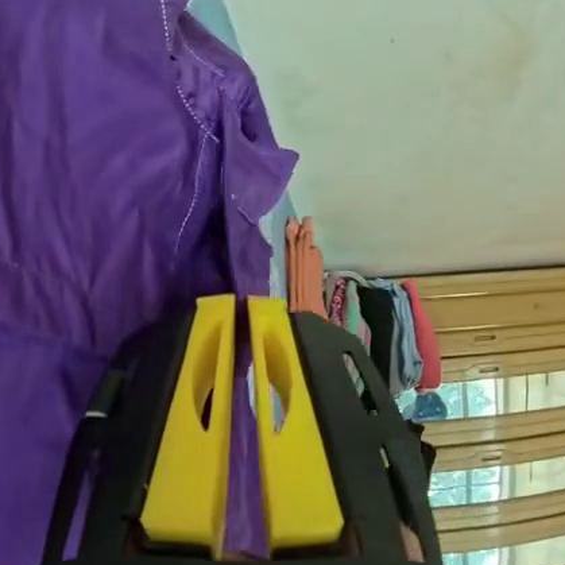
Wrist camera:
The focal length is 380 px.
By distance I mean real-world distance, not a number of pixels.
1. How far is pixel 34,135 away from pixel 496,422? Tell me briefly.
214.6 cm
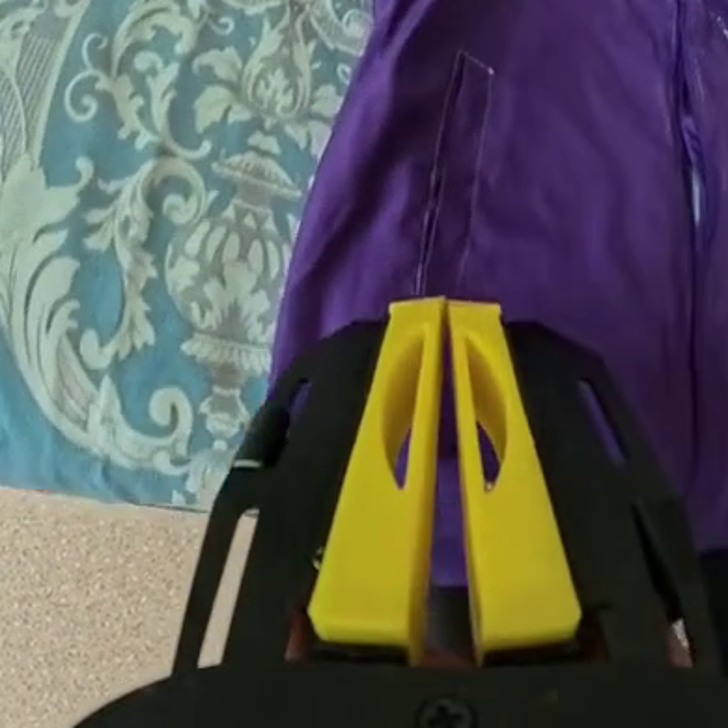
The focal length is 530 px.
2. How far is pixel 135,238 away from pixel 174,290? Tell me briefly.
2.8 cm
